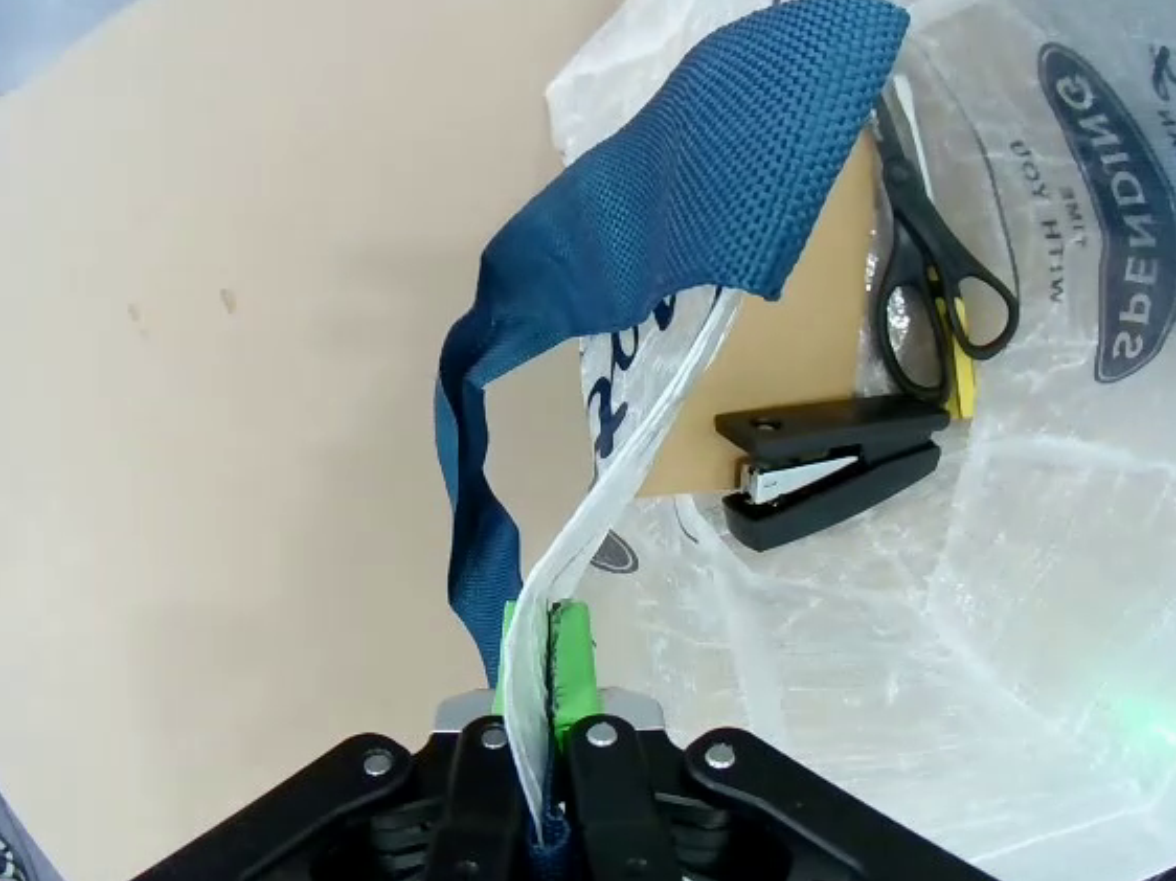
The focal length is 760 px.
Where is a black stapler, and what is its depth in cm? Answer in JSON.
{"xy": [825, 459], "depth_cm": 31.8}
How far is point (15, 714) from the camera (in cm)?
41.6
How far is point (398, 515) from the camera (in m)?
0.379
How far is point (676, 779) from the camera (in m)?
0.106
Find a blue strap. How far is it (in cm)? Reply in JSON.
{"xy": [691, 170], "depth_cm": 10.7}
